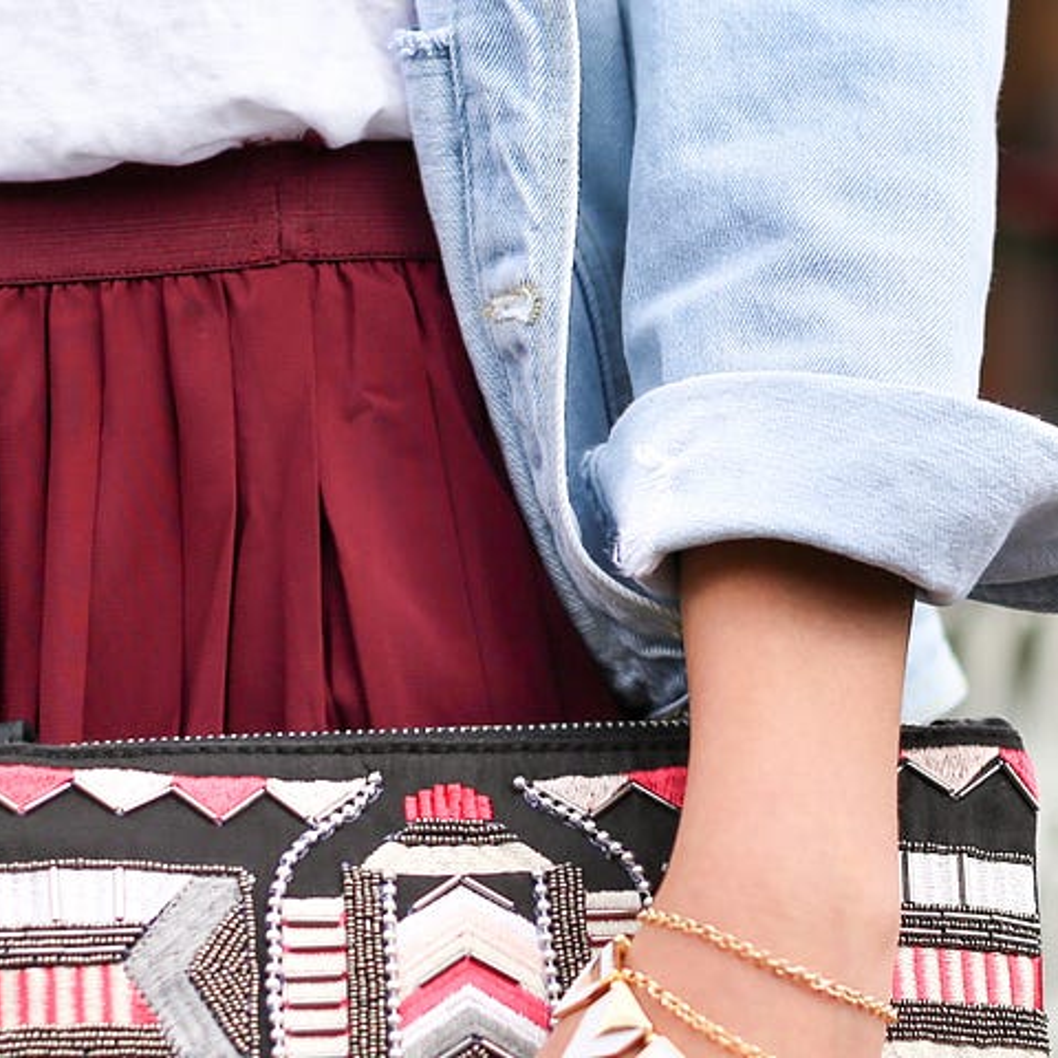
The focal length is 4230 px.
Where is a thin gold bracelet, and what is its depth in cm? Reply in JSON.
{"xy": [770, 962], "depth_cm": 103.6}
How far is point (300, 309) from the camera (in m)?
1.064
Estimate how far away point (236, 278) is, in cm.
106.4
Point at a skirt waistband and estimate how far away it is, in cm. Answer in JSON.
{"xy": [76, 228], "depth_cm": 106.5}
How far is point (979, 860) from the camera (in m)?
1.060
